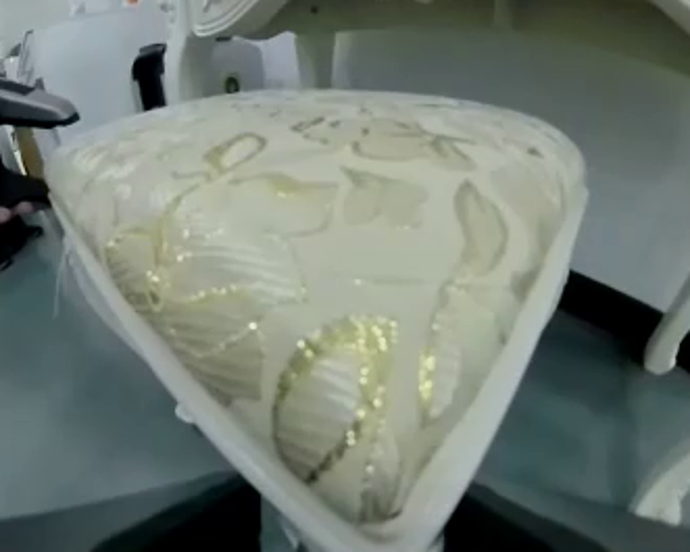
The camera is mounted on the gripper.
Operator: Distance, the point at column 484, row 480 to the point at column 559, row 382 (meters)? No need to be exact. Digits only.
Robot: 0.26
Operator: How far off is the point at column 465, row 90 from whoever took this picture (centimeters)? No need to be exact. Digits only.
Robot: 61
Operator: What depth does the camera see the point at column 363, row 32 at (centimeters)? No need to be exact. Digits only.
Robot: 68
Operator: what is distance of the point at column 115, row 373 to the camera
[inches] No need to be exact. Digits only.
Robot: 21
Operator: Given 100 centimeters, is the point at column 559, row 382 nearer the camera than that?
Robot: yes
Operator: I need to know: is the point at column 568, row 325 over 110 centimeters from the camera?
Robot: no
